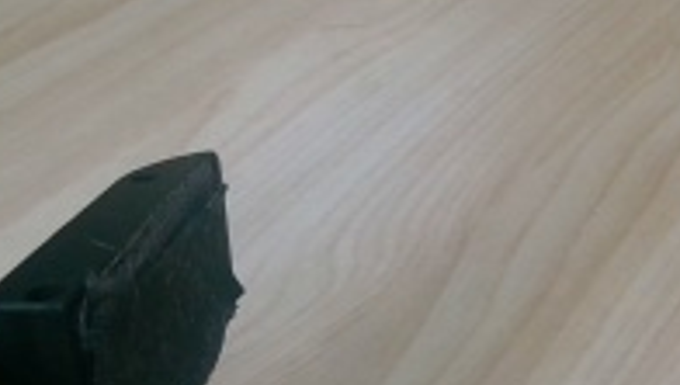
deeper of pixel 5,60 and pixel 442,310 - Pixel 5,60
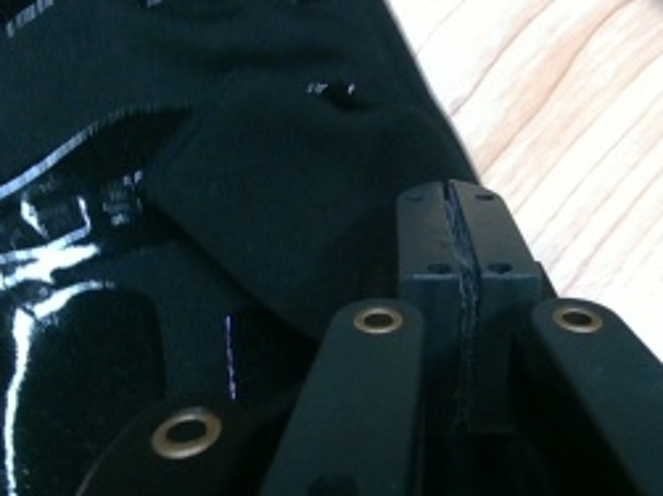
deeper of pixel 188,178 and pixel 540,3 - Pixel 540,3
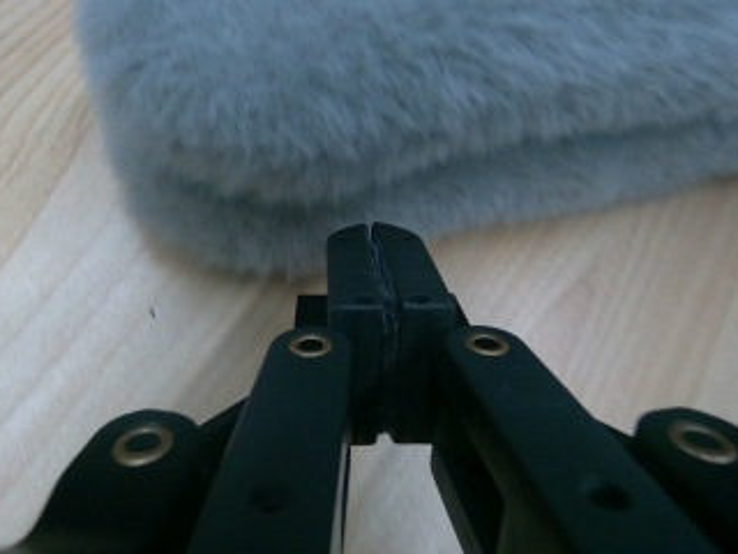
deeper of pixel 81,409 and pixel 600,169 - Pixel 600,169
